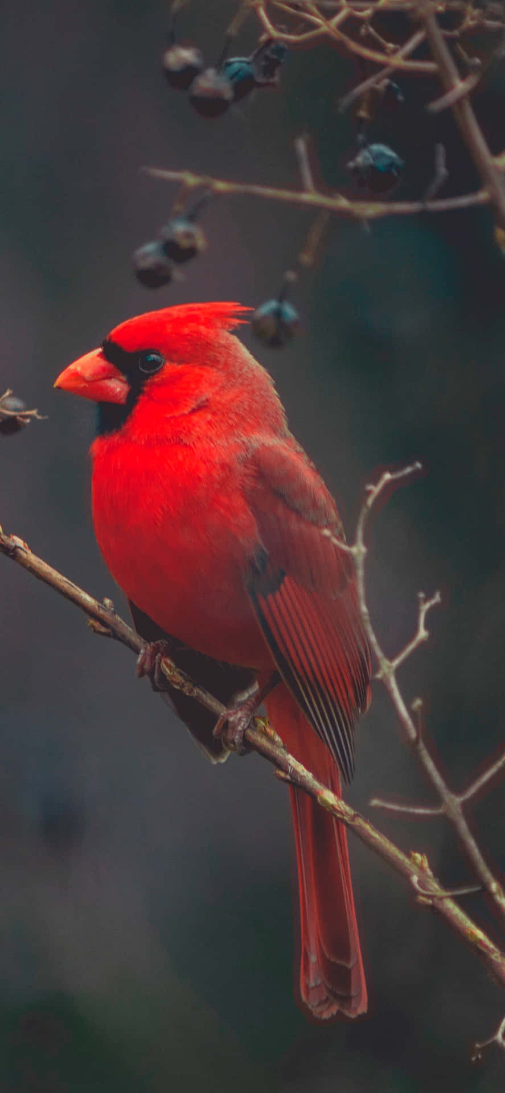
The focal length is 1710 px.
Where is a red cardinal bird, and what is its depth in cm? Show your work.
Position in the image: (236, 576)
Opposite edges: (149, 314), (362, 1008)
Apparent size = sqrt((362 - 149)^2 + (1008 - 314)^2) = 726 px
Physical size: about 20.8 cm
Depth = focal length * physical size / apparent size = 1710 * 20.8 / 726 = 49.0 cm
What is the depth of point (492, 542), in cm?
57.8
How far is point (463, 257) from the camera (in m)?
0.597
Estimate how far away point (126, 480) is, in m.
0.478
